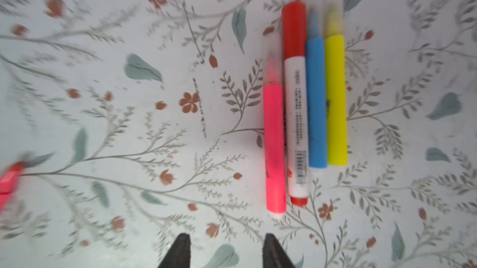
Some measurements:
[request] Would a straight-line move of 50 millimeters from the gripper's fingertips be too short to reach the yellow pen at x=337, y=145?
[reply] yes
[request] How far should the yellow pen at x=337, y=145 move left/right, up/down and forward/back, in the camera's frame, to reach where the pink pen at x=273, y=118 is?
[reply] 49 millimeters to the left, 19 millimeters up and 0 millimeters back
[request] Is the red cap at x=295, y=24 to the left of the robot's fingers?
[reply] no
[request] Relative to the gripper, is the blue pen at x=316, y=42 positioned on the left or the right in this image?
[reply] right
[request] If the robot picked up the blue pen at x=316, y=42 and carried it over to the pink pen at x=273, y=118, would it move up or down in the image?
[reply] down
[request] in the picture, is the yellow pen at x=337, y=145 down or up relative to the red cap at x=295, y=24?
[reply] down
